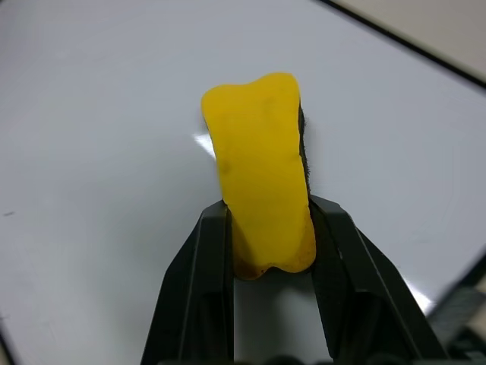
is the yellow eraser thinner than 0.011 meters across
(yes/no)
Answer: no
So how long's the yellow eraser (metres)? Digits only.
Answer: 0.06
